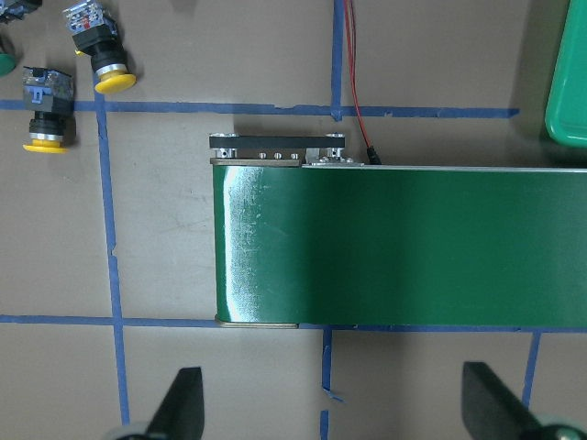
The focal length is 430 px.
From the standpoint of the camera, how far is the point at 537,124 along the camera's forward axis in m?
0.431

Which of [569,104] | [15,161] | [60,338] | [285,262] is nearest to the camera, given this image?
[285,262]

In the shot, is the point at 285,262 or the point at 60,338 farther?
the point at 60,338

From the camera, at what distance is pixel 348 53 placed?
418 millimetres

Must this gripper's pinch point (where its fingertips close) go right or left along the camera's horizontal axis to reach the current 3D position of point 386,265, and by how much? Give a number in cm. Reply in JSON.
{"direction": "right", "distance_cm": 7.1}

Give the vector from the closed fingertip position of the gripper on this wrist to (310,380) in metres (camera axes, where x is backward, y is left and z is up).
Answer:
(-0.341, -0.005, -0.130)

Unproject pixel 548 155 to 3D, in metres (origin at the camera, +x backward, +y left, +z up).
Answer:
(-0.438, -0.260, 0.069)

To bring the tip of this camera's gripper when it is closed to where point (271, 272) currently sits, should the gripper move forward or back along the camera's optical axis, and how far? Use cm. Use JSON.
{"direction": "forward", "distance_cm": 23.4}

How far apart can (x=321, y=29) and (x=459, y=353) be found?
38.4 cm

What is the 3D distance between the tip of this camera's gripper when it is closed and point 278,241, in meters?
0.233

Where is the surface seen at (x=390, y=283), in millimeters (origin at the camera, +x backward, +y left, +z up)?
(-396, -88, -58)

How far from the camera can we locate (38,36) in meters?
0.420

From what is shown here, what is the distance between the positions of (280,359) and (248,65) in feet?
1.069

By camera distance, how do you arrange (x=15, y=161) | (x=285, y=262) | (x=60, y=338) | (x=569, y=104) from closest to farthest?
(x=285, y=262)
(x=569, y=104)
(x=15, y=161)
(x=60, y=338)

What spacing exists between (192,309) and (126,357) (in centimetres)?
10.1

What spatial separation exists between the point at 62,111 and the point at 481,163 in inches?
16.68

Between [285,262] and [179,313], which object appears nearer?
[285,262]

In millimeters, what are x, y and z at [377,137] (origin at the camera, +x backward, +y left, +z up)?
(-436, -83, 87)

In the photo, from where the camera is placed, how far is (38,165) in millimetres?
447

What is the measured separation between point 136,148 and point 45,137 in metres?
0.082

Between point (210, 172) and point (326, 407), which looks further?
point (326, 407)

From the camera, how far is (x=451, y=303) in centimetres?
40.2

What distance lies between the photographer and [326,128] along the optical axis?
1.426 ft

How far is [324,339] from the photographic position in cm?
48.9

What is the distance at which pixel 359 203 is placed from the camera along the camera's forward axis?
0.380 metres

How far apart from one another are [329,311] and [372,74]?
23.6 cm

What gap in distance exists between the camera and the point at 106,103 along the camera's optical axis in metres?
0.433
